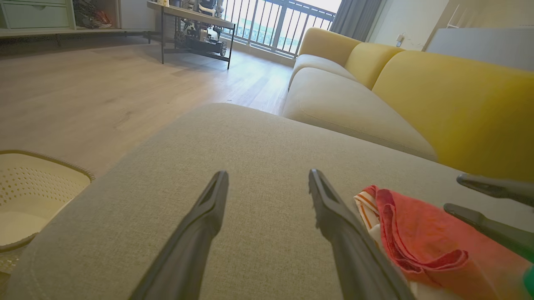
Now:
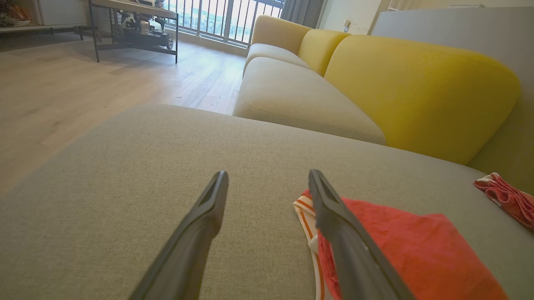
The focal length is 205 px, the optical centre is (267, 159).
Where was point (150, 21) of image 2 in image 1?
[208, 30]
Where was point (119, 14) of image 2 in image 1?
[183, 22]
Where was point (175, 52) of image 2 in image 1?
[228, 59]
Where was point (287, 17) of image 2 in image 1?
[336, 30]
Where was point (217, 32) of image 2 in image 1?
[267, 42]
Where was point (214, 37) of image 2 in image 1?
[263, 46]
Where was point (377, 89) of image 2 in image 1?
[430, 107]
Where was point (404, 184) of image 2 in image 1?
[459, 199]
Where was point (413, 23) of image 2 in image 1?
[474, 42]
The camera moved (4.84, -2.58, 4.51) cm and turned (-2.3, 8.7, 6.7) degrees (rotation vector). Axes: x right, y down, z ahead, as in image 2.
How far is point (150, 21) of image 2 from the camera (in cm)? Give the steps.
Match in image 1: (208, 30)
Lens distortion: small
Corrected for the turn = (208, 30) rotated by (2.3, -8.7, -6.7) degrees = (153, 20)
Disparity in x = 153 - 150 = 3 px, too small to triangulate
Estimated depth ≈ 253.2 cm
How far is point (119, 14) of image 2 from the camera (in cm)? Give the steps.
Match in image 1: (183, 22)
Lens distortion: too large to triangulate
Estimated depth ≈ 228.5 cm
